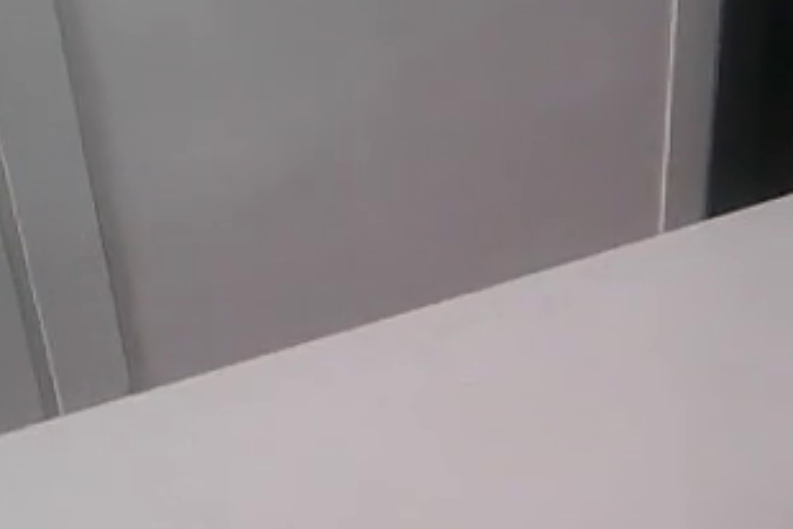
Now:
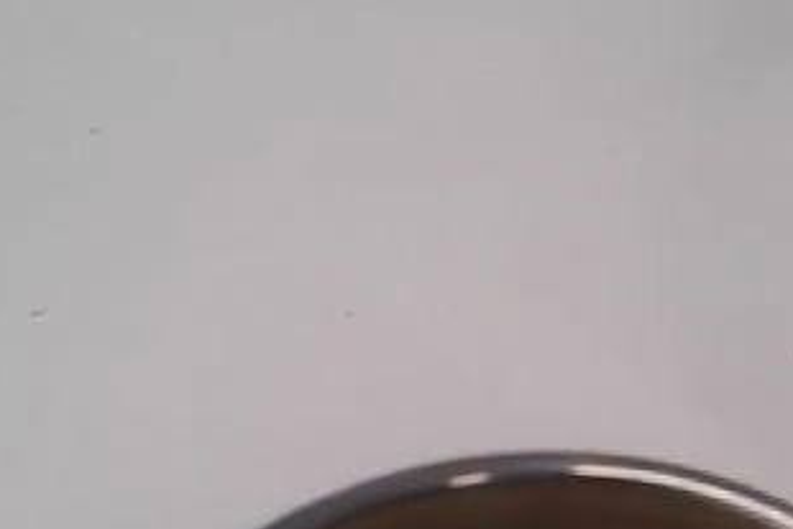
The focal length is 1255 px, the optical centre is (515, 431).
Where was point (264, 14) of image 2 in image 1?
[355, 514]
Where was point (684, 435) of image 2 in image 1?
out of view
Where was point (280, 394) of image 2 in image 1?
out of view
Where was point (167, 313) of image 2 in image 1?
out of view
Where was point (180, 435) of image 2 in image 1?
out of view
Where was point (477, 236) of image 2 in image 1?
out of view
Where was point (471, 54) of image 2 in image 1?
out of view
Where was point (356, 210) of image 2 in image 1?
out of view
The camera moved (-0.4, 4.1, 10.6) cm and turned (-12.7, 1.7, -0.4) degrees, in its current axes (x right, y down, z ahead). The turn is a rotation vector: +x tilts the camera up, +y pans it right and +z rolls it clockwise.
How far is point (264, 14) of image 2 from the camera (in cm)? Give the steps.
Match in image 1: (355, 514)
Lens distortion: small
Corrected for the turn = (355, 514) rotated by (12.7, -1.7, 0.4) degrees = (315, 233)
Disparity in y = 233 - 14 = 219 px
Pixels from centre = 233 - 431 = -198 px
Depth = (focal length * move down - pixels from centre * move ahead) / disparity = (1255 * 4.1 - (-198) * 10.6) / 219 = (5145.5 - (-2098.8)) / 219 = 7244.3 / 219 = 33.1 cm
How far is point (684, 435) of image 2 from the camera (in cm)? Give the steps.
Match in image 1: out of view, so can't triangulate
Depth ≈ 22.1 cm
